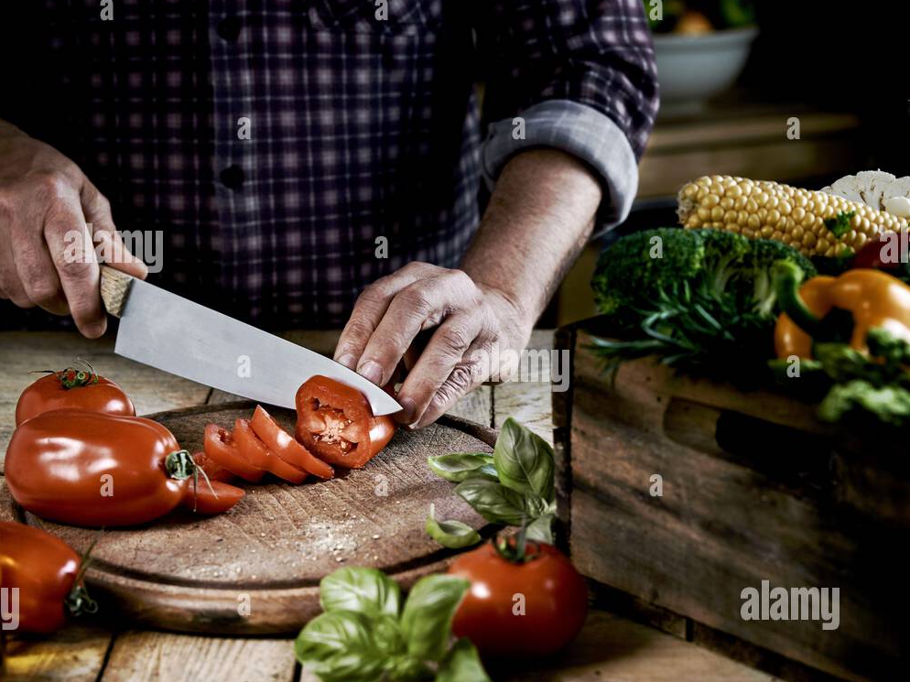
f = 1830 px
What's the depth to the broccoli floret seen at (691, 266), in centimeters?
105.1cm
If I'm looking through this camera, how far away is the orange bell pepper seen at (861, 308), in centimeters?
96.8cm
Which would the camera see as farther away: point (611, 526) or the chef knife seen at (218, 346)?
the chef knife seen at (218, 346)
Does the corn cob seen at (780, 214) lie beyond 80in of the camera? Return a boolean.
false
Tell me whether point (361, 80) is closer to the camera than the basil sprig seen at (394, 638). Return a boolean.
false
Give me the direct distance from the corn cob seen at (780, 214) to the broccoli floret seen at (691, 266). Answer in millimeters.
157mm
